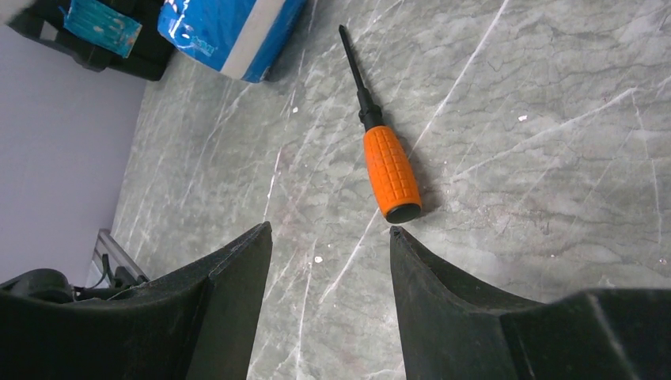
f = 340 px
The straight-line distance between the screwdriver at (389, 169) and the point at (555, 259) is 97 millimeters.
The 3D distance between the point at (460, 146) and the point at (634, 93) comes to 82 millimeters.
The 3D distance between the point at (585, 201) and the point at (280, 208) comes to 231 millimeters.
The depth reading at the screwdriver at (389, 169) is 207 millimeters.
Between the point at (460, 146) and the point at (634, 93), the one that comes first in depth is the point at (634, 93).
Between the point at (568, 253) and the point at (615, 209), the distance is 28 millimeters.
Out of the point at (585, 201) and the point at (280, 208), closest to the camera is the point at (585, 201).
